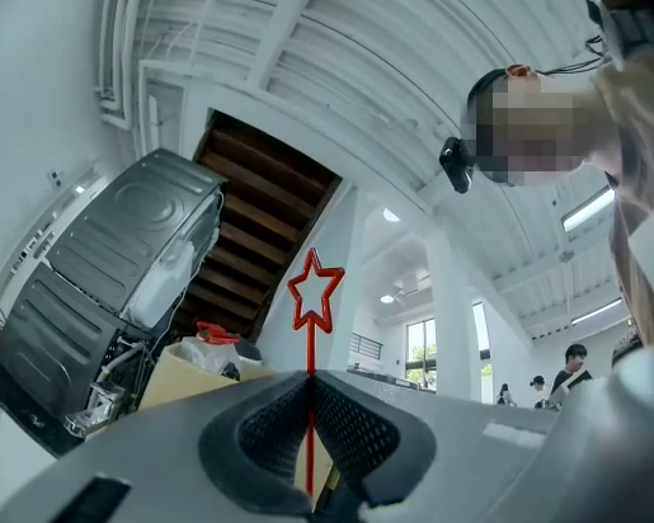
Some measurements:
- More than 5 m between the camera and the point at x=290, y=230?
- No.
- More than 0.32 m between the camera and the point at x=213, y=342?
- Yes.
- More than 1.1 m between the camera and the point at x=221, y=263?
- Yes.
